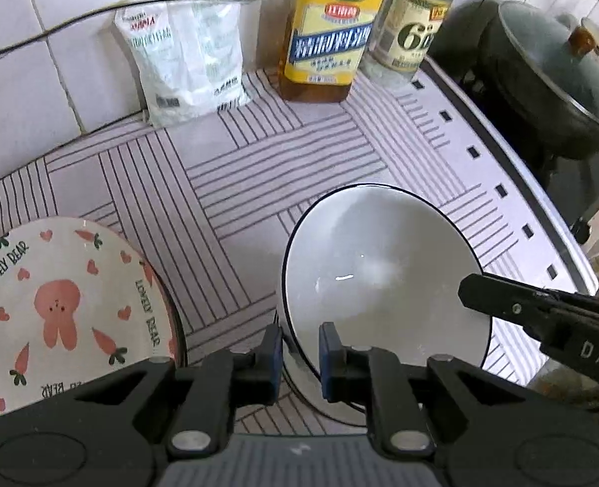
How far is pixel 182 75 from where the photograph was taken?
0.272 meters

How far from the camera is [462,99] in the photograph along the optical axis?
427mm

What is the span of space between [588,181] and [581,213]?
11.2 cm

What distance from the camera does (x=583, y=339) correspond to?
0.097 meters

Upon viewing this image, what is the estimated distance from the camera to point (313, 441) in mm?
60

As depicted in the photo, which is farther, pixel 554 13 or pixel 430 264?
pixel 554 13

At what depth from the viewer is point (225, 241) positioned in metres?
0.301

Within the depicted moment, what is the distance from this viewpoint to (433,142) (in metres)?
0.384

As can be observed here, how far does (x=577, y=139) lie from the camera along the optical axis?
1.227 ft

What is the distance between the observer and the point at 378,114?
0.385 m

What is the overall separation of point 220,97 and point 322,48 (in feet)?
0.337

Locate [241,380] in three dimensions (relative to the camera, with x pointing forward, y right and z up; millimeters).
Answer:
(94, -16, -37)

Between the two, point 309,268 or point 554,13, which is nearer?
point 309,268

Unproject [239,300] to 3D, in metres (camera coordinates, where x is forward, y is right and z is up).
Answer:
(0.284, -0.047, -0.044)

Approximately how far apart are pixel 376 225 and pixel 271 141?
0.191 m

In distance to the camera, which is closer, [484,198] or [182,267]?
[182,267]

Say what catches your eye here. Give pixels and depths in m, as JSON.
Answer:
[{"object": "rabbit plate", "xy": [59, 316], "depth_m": 0.231}, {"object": "striped counter", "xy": [273, 197], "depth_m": 0.324}, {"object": "white bowl", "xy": [381, 281], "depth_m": 0.190}]

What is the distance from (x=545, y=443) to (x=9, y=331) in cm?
32.1
